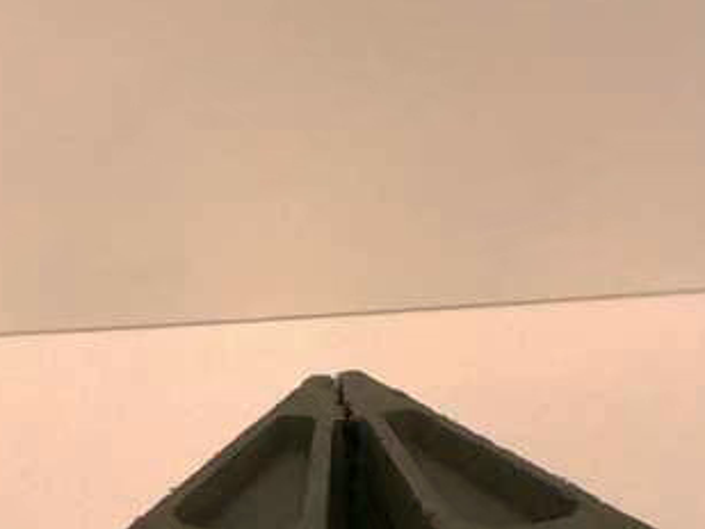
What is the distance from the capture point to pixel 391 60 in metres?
0.610

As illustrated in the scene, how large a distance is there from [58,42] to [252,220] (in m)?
0.175

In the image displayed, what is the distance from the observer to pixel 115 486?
58.9cm

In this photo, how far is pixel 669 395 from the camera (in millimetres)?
691

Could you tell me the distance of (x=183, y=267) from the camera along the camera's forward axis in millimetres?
676

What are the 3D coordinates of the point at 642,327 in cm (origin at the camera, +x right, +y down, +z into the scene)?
(20.8, 4.5, 73.8)

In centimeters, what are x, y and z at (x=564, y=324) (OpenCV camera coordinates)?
(15.2, 4.4, 73.5)

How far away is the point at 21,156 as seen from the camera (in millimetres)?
603

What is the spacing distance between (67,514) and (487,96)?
364 millimetres

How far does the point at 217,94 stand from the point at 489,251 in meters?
0.232

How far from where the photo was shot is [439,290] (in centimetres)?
72.9

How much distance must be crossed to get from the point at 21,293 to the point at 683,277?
0.484 metres

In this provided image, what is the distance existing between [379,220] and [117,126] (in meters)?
0.190

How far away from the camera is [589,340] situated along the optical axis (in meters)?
0.726

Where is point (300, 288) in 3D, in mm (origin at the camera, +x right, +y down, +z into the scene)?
(-39, 17, 704)

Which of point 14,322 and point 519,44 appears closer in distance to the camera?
point 519,44

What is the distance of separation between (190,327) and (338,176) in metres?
0.158

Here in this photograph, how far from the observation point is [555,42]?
2.046 feet

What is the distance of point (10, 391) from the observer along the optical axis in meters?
0.639

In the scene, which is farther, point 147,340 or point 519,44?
point 147,340
